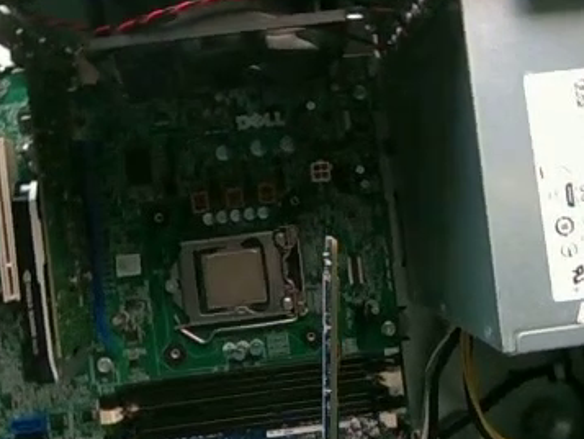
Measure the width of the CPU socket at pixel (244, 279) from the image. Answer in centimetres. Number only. 4.7
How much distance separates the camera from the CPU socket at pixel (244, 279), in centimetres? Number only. 35.2
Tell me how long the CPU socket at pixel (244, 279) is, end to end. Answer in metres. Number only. 0.067
